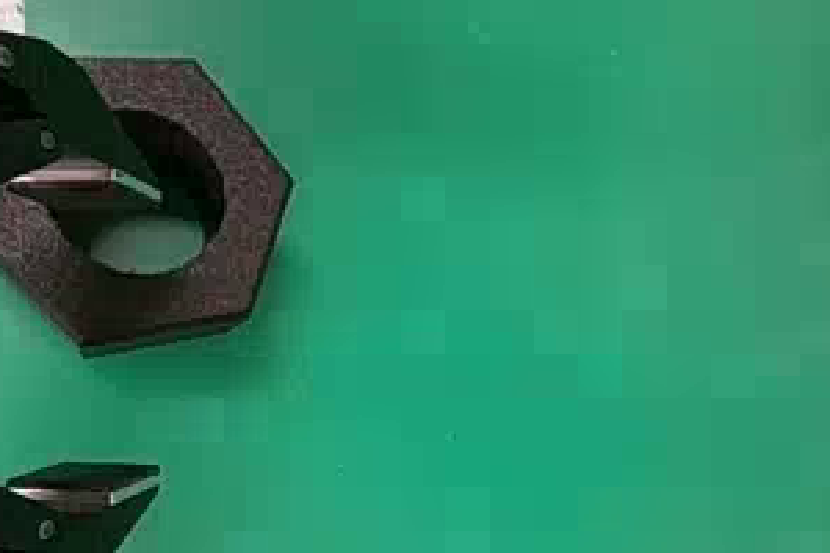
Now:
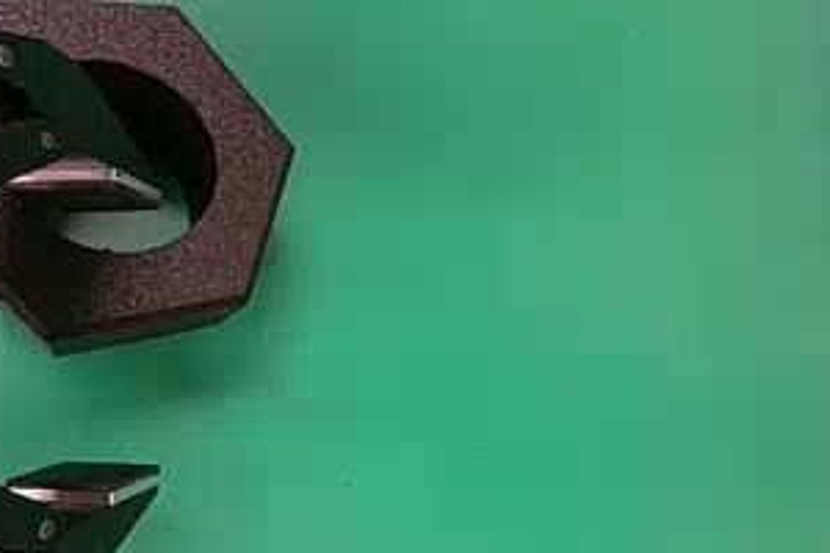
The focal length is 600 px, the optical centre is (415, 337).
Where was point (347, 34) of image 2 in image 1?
[343, 60]
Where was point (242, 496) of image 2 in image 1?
[248, 485]
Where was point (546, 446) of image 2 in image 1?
[529, 440]
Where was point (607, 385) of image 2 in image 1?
[588, 383]
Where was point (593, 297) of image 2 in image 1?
[576, 300]
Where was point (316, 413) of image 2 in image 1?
[315, 410]
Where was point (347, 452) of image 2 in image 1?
[343, 445]
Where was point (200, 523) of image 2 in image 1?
[211, 509]
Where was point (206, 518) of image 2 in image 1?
[216, 504]
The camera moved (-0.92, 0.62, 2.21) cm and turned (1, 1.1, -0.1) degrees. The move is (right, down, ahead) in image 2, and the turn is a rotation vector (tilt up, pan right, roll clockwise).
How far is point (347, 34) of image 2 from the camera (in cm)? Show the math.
Same point in image 1: (343, 60)
Lens distortion: small
With the camera's turn undone = (343, 60) rotated by (-1, -1.1, 0.1) degrees = (332, 72)
Parallax in y = 72 - 34 = 38 px
Pixels from centre = 72 - 337 = -265 px
Depth = (focal length * move down - pixels from centre * move ahead) / parallax = (600 * 0.62 - (-265) * 2.21) / 38 = (372 - (-585.65)) / 38 = 957.65 / 38 = 25.2 cm
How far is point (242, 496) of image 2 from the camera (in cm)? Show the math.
Same point in image 1: (248, 485)
Lens distortion: small
With the camera's turn undone = (248, 485) rotated by (-1, -1.1, 0.1) degrees = (234, 497)
Parallax in x = 234 - 242 = -8 px, too small to triangulate
Depth ≈ 21.1 cm
